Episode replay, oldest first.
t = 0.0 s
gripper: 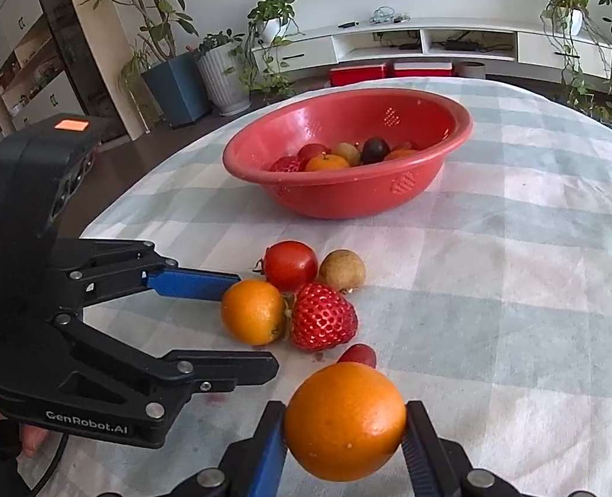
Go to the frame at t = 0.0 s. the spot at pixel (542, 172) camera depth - 26.2 cm
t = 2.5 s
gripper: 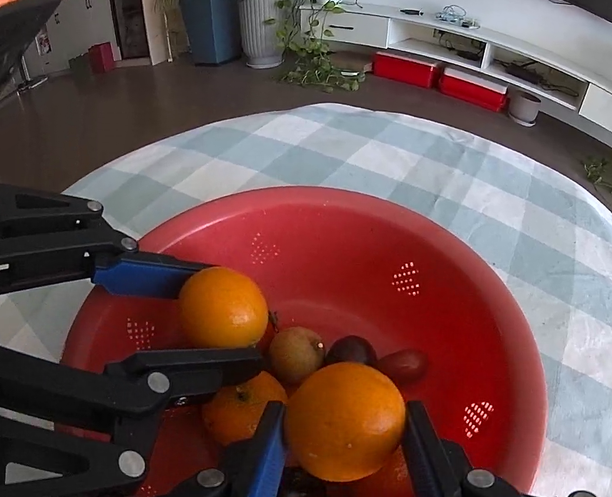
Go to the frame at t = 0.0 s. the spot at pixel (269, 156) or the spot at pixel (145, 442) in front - the spot at pixel (145, 442)
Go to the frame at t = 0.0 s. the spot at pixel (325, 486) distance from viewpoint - 12.9 cm
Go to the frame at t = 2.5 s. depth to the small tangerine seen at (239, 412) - 13.1 cm
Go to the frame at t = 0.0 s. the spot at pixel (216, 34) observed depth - 217.7 cm
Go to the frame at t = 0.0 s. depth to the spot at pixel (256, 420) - 16.4 cm
